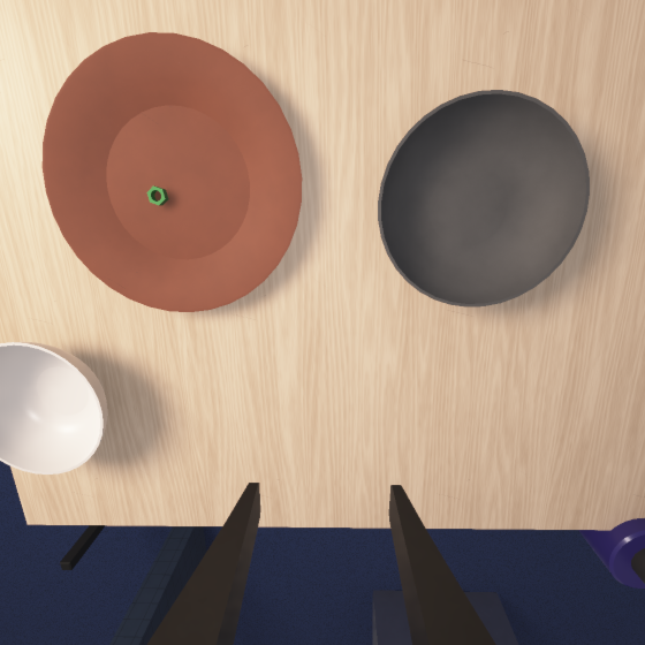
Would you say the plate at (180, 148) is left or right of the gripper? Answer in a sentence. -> The plate at (180, 148) lies to the gripper's left.
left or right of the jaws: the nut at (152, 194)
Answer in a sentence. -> To center on the nut at (152, 194), the arm must translate left.
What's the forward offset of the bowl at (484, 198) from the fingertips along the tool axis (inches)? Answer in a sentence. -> In the pointing direction, the distance still to close between the jaws and the bowl at (484, 198) is 11.3 inches.
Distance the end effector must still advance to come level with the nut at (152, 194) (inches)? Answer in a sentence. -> Ignoring sideways offset, the nut at (152, 194) is ahead of the fingertips along the tool axis by 11.5 inches.
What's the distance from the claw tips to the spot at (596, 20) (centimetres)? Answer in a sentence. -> The gap between the jaw tips and the spot at (596, 20) is about 44.7 centimetres.
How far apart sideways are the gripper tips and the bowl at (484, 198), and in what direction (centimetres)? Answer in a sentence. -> The side-to-side move that centers the gripper on the bowl at (484, 198) is 15.2 centimetres to the right.
